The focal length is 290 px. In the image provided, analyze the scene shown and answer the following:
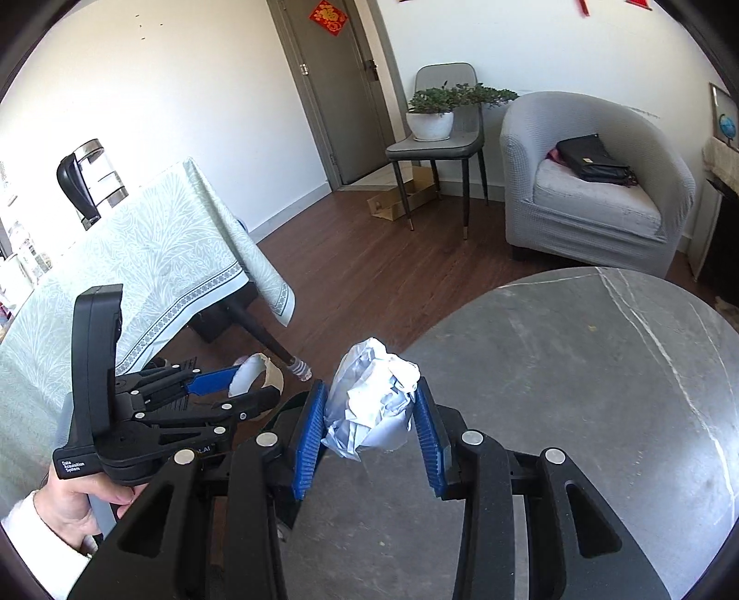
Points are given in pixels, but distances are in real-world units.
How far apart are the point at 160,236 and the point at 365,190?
5.953 feet

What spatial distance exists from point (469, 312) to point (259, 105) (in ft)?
6.653

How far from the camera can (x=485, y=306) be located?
0.227 meters

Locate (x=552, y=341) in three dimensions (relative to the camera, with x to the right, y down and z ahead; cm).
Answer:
(14.0, 2.3, 18.3)

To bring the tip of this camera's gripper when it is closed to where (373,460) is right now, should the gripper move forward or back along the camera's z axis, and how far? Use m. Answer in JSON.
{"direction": "forward", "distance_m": 0.031}

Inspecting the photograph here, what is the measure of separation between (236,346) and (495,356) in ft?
3.600

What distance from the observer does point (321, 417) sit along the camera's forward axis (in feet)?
0.322

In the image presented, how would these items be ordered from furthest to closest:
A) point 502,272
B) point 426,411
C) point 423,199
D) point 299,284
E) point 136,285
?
1. point 423,199
2. point 299,284
3. point 502,272
4. point 136,285
5. point 426,411

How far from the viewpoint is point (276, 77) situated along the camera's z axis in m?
1.420

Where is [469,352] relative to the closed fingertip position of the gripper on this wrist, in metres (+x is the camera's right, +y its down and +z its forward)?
(0.074, -0.006, 0.071)

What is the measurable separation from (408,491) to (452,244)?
1184 millimetres

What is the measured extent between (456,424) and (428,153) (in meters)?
1.173

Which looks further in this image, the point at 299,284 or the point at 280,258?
the point at 280,258

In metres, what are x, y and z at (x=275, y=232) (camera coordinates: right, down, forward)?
(-0.652, -0.551, 1.859)

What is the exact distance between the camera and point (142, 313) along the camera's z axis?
404mm

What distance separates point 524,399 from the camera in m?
0.160

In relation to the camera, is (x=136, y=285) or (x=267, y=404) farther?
(x=136, y=285)

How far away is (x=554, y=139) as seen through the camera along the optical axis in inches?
32.77

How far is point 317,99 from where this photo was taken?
5.569 feet

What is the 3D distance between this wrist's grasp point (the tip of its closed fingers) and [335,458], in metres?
0.073

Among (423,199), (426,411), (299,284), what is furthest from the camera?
(423,199)

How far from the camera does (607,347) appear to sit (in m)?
0.162

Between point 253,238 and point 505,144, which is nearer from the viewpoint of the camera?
point 505,144

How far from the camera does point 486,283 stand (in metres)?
0.971

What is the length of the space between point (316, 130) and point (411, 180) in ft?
3.017

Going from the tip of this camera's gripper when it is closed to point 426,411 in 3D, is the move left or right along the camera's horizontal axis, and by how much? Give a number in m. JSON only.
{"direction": "right", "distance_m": 0.018}

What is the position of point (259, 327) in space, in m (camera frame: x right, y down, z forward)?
(-0.292, 0.044, 0.719)
